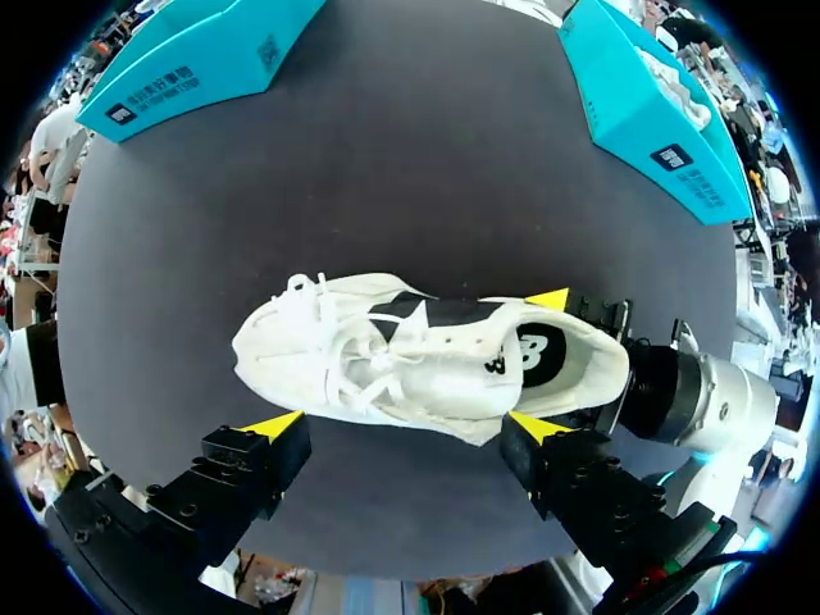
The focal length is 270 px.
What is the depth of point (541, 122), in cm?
23.1
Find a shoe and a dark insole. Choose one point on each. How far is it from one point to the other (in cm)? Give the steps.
Shoe: pixel (423, 359), depth ≈ 14.7 cm
Dark insole: pixel (543, 355), depth ≈ 20.3 cm
Difference across the image ≈ 10.5 cm
Depth difference = 20.3 − 14.7 = 5.6 cm
Distance = √(difference across the image² + depth difference²) = √(10.5² + 5.6²) = 11.9 cm
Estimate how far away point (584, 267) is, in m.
0.24
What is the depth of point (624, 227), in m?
0.25
